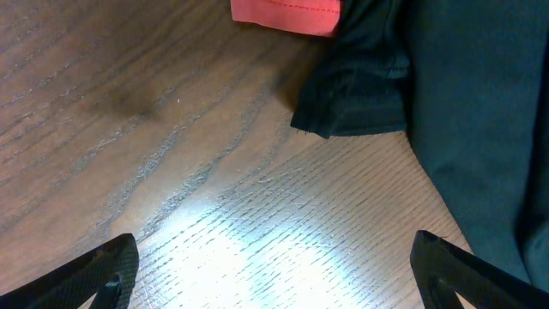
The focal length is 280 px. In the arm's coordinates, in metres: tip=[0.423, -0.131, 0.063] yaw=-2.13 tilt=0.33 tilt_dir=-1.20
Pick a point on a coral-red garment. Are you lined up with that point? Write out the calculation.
Coral-red garment: at (302, 16)
Going straight down, the gripper lands at: (247, 190)
Error right in the image ≈ 0.027 m
Error up in the image ≈ 0.095 m
Image right, in the arm's axes = (cos(yaw), sin(yaw)) = (cos(-2.13), sin(-2.13)) = (-0.531, -0.848)
Image up, in the arm's axes = (-sin(yaw), cos(yaw)) = (0.848, -0.531)
Move = error right × image right + error up × image up = 0.027 × (-0.531, -0.848) + 0.095 × (0.848, -0.531) = (0.066, -0.073) m
Target = tip + move = (0.423, -0.131) + (0.066, -0.073) = (0.489, -0.204) m
Length of the move = √(0.066² + (-0.073)²) = 0.098 m
Lined up (within 0.02 m)? 0.098 ≥ 0.02, so no
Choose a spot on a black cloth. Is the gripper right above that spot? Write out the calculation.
Black cloth: at (475, 97)
Going straight down, the gripper lands at: (247, 190)
Error right in the image ≈ 0.128 m
Error up in the image ≈ 0.056 m
Image right, in the arm's axes = (cos(yaw), sin(yaw)) = (cos(-2.13), sin(-2.13)) = (-0.531, -0.848)
Image up, in the arm's axes = (-sin(yaw), cos(yaw)) = (0.848, -0.531)
Move = error right × image right + error up × image up = 0.128 × (-0.531, -0.848) + 0.056 × (0.848, -0.531) = (-0.020, -0.138) m
Target = tip + move = (0.423, -0.131) + (-0.020, -0.138) = (0.403, -0.269) m
Length of the move = √((-0.020)² + (-0.138)²) = 0.139 m
Lined up (within 0.02 m)? 0.139 ≥ 0.02, so no
